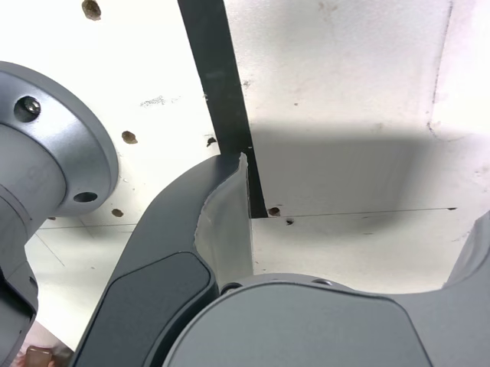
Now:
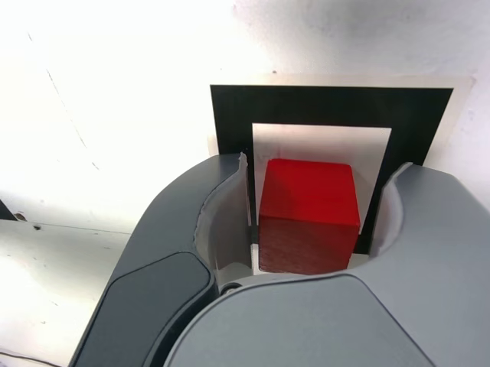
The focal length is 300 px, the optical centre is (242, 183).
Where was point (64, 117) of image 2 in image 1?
[432, 66]
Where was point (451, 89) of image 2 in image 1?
out of view
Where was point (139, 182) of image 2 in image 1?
[479, 138]
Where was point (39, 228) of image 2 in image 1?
[291, 222]
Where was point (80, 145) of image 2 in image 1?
[429, 102]
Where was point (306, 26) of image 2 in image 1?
out of view
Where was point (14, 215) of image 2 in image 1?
[268, 210]
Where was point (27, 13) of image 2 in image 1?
out of view
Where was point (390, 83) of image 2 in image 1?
out of view
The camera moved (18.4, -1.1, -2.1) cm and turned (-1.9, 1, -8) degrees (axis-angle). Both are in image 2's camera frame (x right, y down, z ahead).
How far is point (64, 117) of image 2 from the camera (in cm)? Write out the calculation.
Same point in image 1: (432, 66)
Lens distortion: small
Without the rotation = (432, 66) rotated by (1.9, -1, 8) degrees = (442, 83)
Shift in x = 442 - 64 = 378 px
Pixels from centre = 442 - 242 = 200 px
Depth = (focal length * move right - pixels from centre * move ahead) / shift = (300 * 18.4 - 200 * (-2.1)) / 378 = (5520 - (-420)) / 378 = 5940 / 378 = 15.7 cm
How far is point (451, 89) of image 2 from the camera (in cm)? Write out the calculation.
Same point in image 1: out of view, so can't triangulate
Depth by eye: about 11.4 cm
